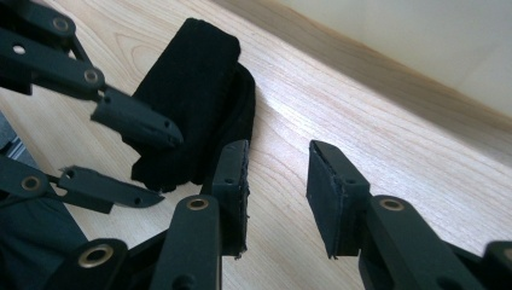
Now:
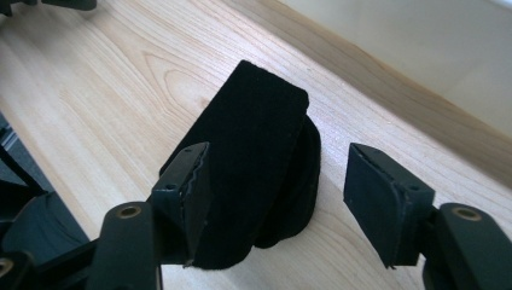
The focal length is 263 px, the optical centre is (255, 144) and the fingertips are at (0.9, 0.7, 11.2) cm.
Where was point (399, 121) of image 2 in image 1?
[328, 69]
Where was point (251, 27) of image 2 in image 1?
[206, 3]
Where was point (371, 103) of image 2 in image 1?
[305, 57]
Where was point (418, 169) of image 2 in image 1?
[344, 108]
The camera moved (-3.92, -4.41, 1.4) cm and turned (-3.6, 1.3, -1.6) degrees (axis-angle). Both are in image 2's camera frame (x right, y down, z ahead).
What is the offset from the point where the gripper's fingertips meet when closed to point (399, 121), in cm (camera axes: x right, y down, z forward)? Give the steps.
In image 1: (328, 69)
Lens distortion: small
With the camera's turn undone = (328, 69) rotated by (3.6, -1.3, 1.6) degrees = (325, 53)
Parallax in x = 325 - 399 = -74 px
Pixels from centre = 325 - 255 = 70 px
Depth = (focal length * move right - pixels from centre * move ahead) / parallax = (263 * (-3.92) - 70 * 1.4) / (-74) = (-1030.96 - 98) / (-74) = -1128.96 / (-74) = 15.3 cm
Right of the camera = (x - centre x) * depth / focal length = (399 - 255) * 15.3 / 263 = 8.4 cm
Down from the camera = (y - centre y) * depth / focal length = (121 - 144) * 15.3 / 263 = -1.3 cm
Offset = (right, down, depth) - fingertips = (8.4, -1.3, 15.3) - (0.9, 0.7, 11.2) = (7.5, -2.0, 4.1) cm
If I closed now, would that point be between the fingertips? no
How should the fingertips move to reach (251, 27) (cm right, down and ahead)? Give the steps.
In image 1: (206, 3)
Lens distortion: small
With the camera's turn undone = (206, 3) rotated by (3.6, -1.3, 1.6) degrees = (202, -21)
Parallax in x = 202 - 251 = -49 px
Pixels from centre = 202 - 255 = -53 px
Depth = (focal length * move right - pixels from centre * move ahead) / parallax = (263 * (-3.92) - (-53) * 1.4) / (-49) = (-1030.96 - (-74.2)) / (-49) = -956.76 / (-49) = 19.5 cm
Right of the camera = (x - centre x) * depth / focal length = (251 - 255) * 19.5 / 263 = -0.3 cm
Down from the camera = (y - centre y) * depth / focal length = (27 - 144) * 19.5 / 263 = -8.7 cm
Offset = (right, down, depth) - fingertips = (-0.3, -8.7, 19.5) - (0.9, 0.7, 11.2) = (-1.2, -9.4, 8.3) cm
If I closed now, would that point be between the fingertips? no
